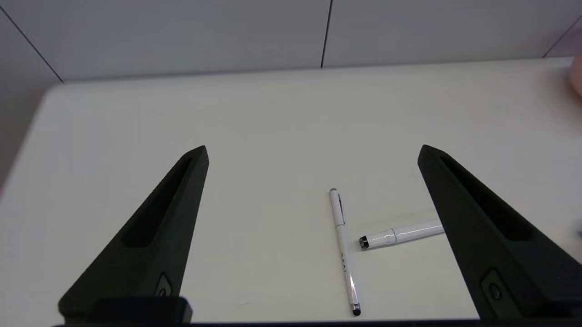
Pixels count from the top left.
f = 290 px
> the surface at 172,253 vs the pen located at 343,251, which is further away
The pen located at 343,251 sits farther back.
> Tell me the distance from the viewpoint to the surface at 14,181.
It's about 345 millimetres away.
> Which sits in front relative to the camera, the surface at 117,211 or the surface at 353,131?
It's the surface at 117,211.
